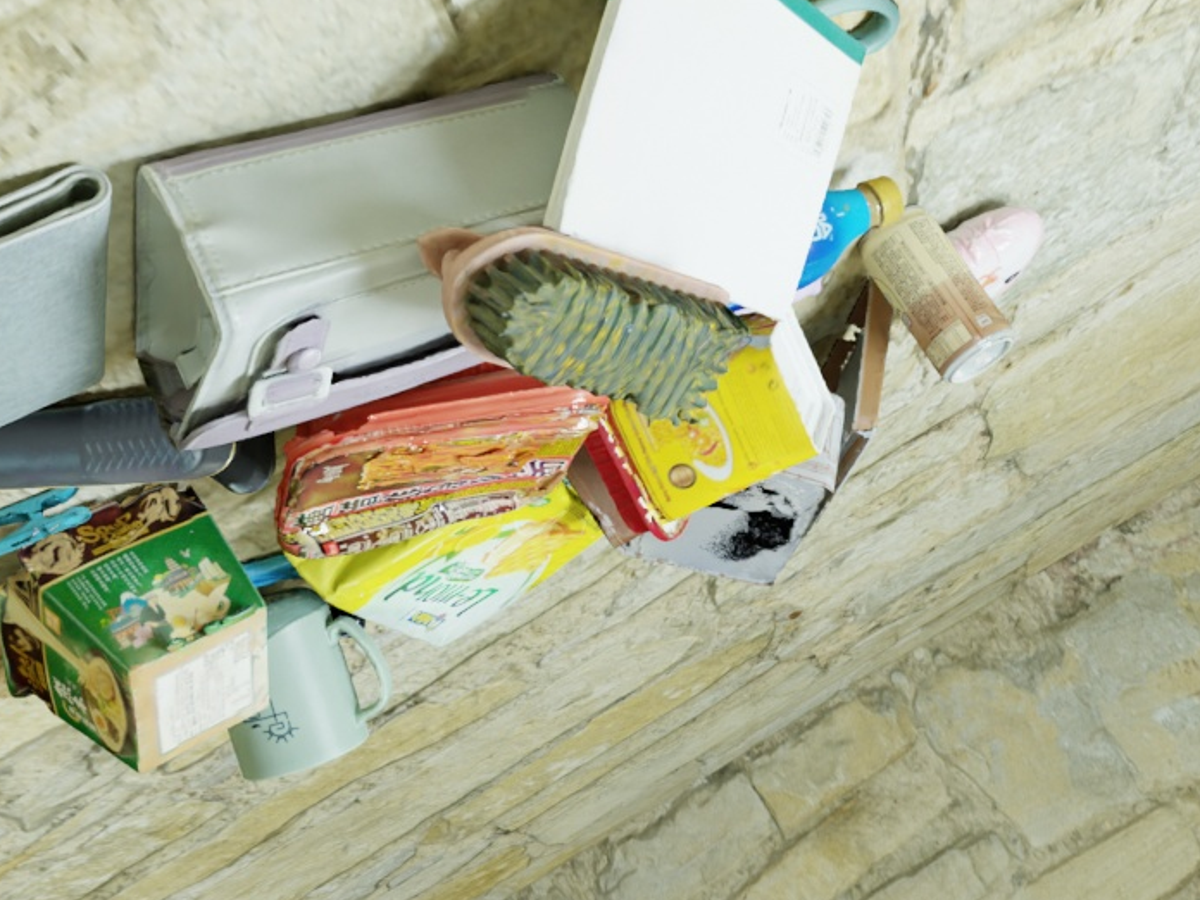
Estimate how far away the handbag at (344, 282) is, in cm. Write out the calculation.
Opposite edges: (135, 293), (550, 198)
Real size ≈ 19.1 cm
Size in the image = √((550 − 135)² + (293 − 198)²) = 426 px
Focal length ≈ 1580 px
Distance from the camera = focal length × real size / size in the image = 1580 × 19.1 / 426 = 70.8 cm
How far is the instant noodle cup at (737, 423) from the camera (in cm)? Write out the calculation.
Opposite edges: (585, 504), (815, 360)
Real size ≈ 16.0 cm
Size in the image = √((815 − 585)² + (504 − 360)²) = 271 px
Distance from the camera = focal length × real size / size in the image = 1580 × 16.0 / 271 = 93.3 cm
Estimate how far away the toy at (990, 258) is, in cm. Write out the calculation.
Opposite edges: (969, 270), (1042, 218)
Real size ≈ 6.8 cm
Size in the image = √((1042 − 969)² + (270 − 218)²) = 90 px
Distance from the camera = focal length × real size / size in the image = 1580 × 6.8 / 90 = 119.4 cm
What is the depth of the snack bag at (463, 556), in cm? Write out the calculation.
Opposite edges: (324, 601), (598, 526)
Real size ≈ 18.9 cm
Size in the image = √((598 − 324)² + (601 − 526)²) = 284 px
Distance from the camera = focal length × real size / size in the image = 1580 × 18.9 / 284 = 105.1 cm
